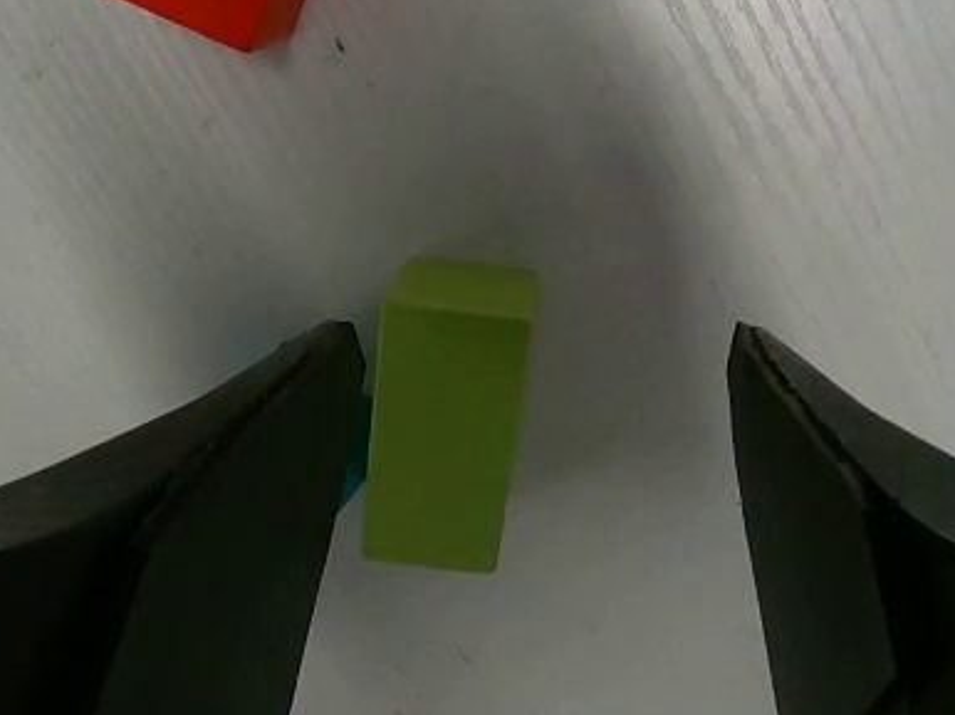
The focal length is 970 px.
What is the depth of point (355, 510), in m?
0.195
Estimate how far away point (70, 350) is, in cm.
18.4
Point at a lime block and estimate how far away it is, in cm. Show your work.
Position in the image: (449, 411)
Edges: (425, 565), (464, 260)
Apparent span = sqrt((464 - 425)^2 + (565 - 260)^2) = 307 px
Real span: about 5.4 cm
Depth = focal length * real span / apparent span = 970 * 5.4 / 307 = 17.1 cm
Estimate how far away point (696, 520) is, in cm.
19.8
